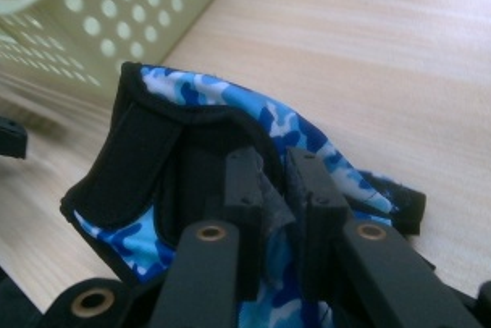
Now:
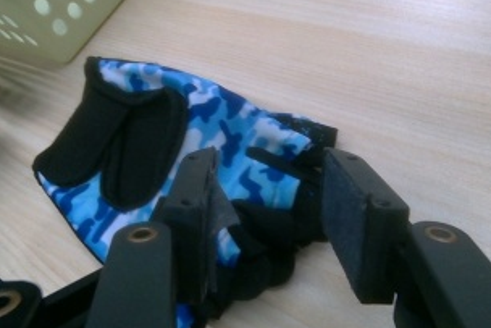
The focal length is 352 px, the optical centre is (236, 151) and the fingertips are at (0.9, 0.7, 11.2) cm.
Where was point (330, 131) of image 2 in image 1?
[418, 196]
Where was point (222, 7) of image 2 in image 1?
[286, 45]
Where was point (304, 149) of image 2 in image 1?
[391, 211]
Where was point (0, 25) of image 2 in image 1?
[65, 65]
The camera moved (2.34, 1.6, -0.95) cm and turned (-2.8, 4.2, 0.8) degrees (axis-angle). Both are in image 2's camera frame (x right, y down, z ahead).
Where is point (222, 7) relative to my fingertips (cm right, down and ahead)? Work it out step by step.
Same point in image 1: (286, 45)
Lens distortion: small
Without the rotation = (286, 45) rotated by (2.8, -4.2, -0.8) degrees = (259, 26)
Disparity in x = 259 - 222 = 37 px
Pixels from centre = 259 - 236 = 23 px
Depth = (focal length * move right - pixels from centre * move ahead) / disparity = (352 * 2.34 - 23 * (-0.95)) / 37 = (823.68 - (-21.85)) / 37 = 845.53 / 37 = 22.9 cm
Right of the camera = (x - centre x) * depth / focal length = (222 - 236) * 22.9 / 352 = -0.9 cm
Down from the camera = (y - centre y) * depth / focal length = (7 - 151) * 22.9 / 352 = -9.4 cm
Offset = (right, down, depth) - fingertips = (-0.9, -9.4, 22.9) - (0.9, 0.7, 11.2) = (-1.8, -10.1, 11.7) cm
Between the fingers? no
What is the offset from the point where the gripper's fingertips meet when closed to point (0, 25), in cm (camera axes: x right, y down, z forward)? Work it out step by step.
Same point in image 1: (65, 65)
Lens distortion: small
Without the rotation = (65, 65) rotated by (2.8, -4.2, -0.8) degrees = (28, 45)
Disparity in x = 28 - 0 = 28 px
Pixels from centre = 28 - 236 = -208 px
Depth = (focal length * move right - pixels from centre * move ahead) / disparity = (352 * 2.34 - (-208) * (-0.95)) / 28 = (823.68 - 197.6) / 28 = 626.08 / 28 = 22.4 cm
Right of the camera: about -15.2 cm
Down from the camera: about -8.1 cm
Offset = (right, down, depth) - fingertips = (-15.2, -8.1, 22.4) - (0.9, 0.7, 11.2) = (-16.1, -8.8, 11.2) cm
Between the fingers? no
